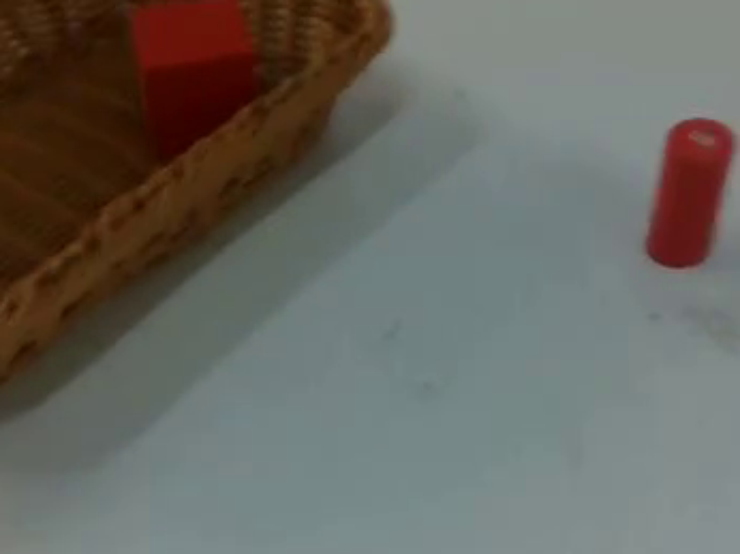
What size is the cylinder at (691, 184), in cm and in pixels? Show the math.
Real size ≈ 6.4 cm
Opposite edges: (672, 266), (707, 120)
Size in the image = √((707 - 672)² + (266 - 120)²) = 150 px
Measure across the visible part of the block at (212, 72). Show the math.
Real size ≈ 5.2 cm
Opposite edges: (141, 84), (258, 66)
Size in the image = √((258 - 141)² + (84 - 66)²) = 118 px
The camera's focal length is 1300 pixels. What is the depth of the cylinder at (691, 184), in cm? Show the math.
Distance from the camera = focal length × real size / size in the image = 1300 × 6.4 / 150 = 55.5 cm
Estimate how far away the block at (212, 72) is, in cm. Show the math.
Distance from the camera = focal length × real size / size in the image = 1300 × 5.2 / 118 = 57.3 cm
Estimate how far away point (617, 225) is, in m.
0.594
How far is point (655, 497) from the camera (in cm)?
49.1
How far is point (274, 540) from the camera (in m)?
0.482
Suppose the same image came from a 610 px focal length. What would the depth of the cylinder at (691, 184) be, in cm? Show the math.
Distance from the camera = focal length × real size / size in the image = 610 × 6.4 / 150 = 26.0 cm
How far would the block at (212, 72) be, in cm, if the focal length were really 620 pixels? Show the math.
Distance from the camera = focal length × real size / size in the image = 620 × 5.2 / 118 = 27.3 cm
